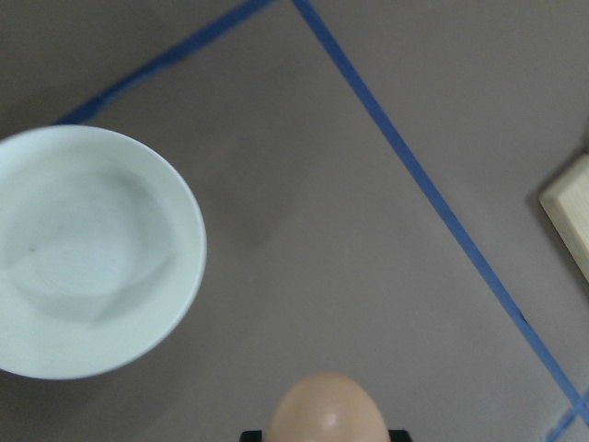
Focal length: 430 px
How far from the camera would you say the spot at (163, 366) is? Roughly is fine.
The z-distance from the camera to the spot at (163, 366) is 26cm.
Depth reading at the spot at (89, 235)? Roughly is fine.
The depth of the spot at (89, 235) is 24cm.
depth check: the spot at (50, 173) beyond the spot at (446, 219)? Reply YES or NO.
NO
Which one is closer to the lens, the spot at (32, 195) or the spot at (350, 194), in this image?
Comparing the spot at (32, 195) and the spot at (350, 194), the smaller distance from the camera belongs to the spot at (32, 195).
Find the depth of the spot at (320, 70). Roughly is fine.
From the lens, the spot at (320, 70) is about 29cm away.
